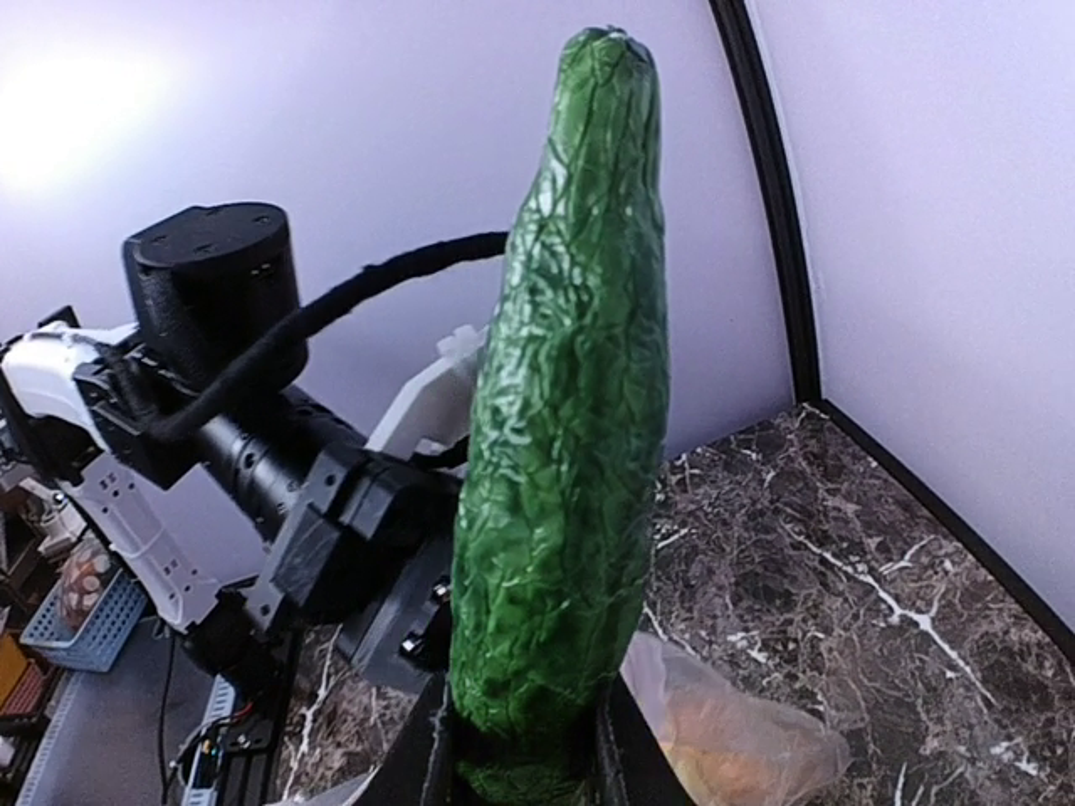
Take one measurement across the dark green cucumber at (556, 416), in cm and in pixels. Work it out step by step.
Physical span: about 2.5 cm
Edges: (474, 406), (664, 429)
Span in the image = sqrt((664 - 474)^2 + (429 - 406)^2) = 191 px
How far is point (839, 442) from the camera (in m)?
0.605
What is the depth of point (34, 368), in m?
0.285
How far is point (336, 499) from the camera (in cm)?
15.0
